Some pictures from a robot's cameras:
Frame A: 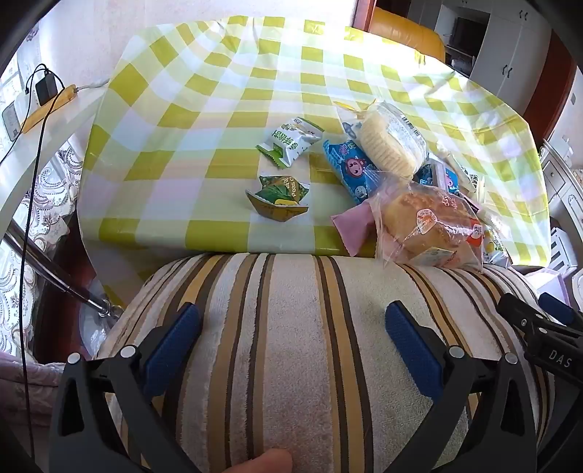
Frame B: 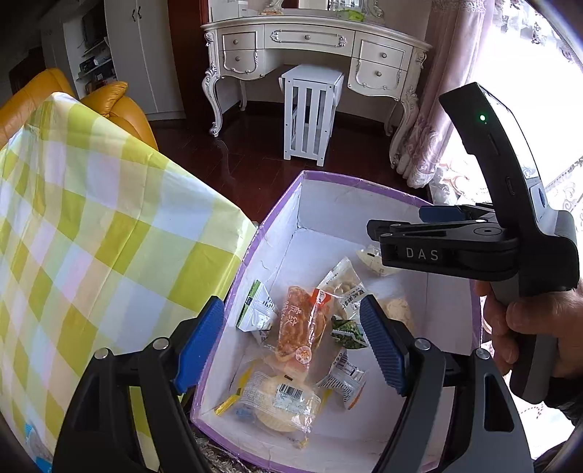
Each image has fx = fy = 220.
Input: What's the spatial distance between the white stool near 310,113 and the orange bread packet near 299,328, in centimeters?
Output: Roughly 98 centimetres.
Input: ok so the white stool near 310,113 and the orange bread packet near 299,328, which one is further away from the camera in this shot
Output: Looks like the white stool.
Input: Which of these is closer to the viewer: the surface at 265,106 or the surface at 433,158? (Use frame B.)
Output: The surface at 433,158.
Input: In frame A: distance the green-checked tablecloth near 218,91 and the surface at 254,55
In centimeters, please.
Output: I get 19 centimetres.
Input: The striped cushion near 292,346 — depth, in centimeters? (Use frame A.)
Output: 10 centimetres from the camera.
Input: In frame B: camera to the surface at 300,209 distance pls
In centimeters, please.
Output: About 33 centimetres from the camera.
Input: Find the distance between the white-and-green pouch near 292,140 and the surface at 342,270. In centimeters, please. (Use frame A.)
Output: 16 centimetres or so.
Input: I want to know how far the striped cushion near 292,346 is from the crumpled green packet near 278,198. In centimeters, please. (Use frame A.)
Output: Roughly 12 centimetres.
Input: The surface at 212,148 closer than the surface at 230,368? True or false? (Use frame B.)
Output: False
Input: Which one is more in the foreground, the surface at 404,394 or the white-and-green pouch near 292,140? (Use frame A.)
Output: Should be the surface at 404,394.
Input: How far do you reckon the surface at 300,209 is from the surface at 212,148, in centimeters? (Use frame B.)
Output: My estimate is 120 centimetres.
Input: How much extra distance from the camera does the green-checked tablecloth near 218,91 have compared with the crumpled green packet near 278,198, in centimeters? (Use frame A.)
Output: Estimated 16 centimetres.
